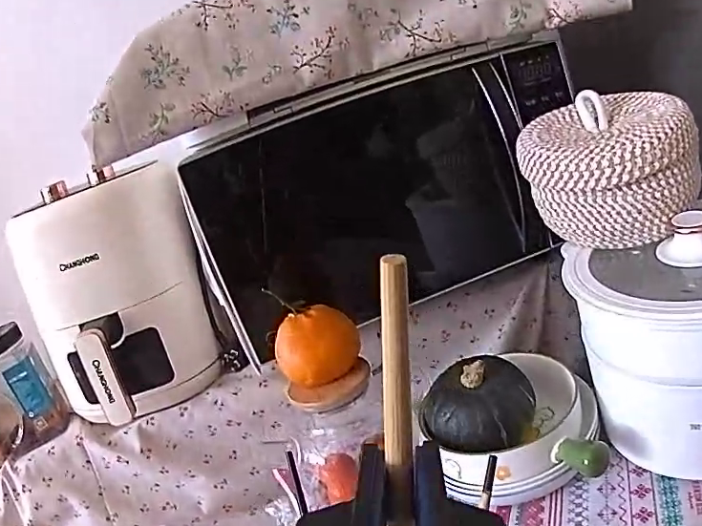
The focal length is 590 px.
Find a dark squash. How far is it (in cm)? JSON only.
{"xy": [478, 410], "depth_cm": 49.8}
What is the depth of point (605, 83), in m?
0.745
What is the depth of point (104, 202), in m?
0.605
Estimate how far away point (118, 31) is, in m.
0.756
